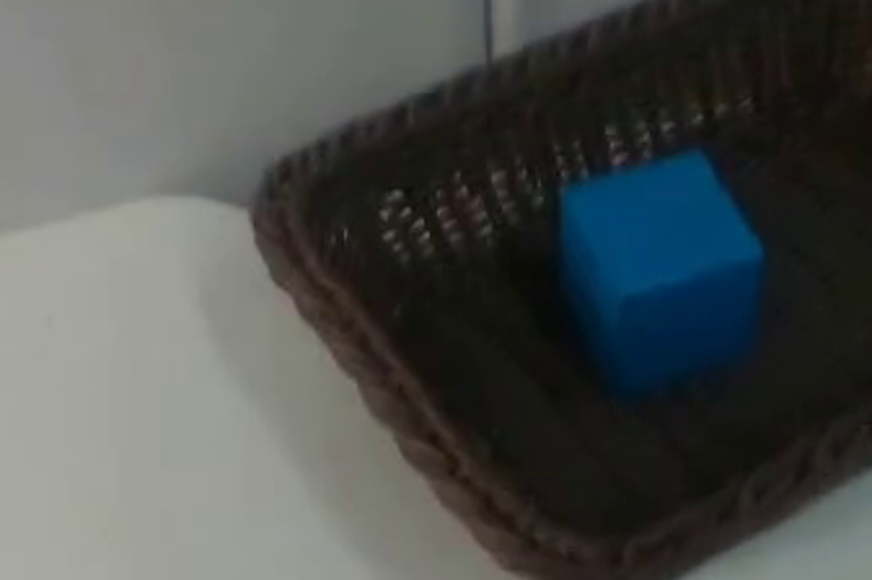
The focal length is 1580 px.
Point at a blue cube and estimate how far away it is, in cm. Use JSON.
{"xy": [658, 273], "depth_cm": 48.4}
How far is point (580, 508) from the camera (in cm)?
49.9
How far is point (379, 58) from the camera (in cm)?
58.0
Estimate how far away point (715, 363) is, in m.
0.525
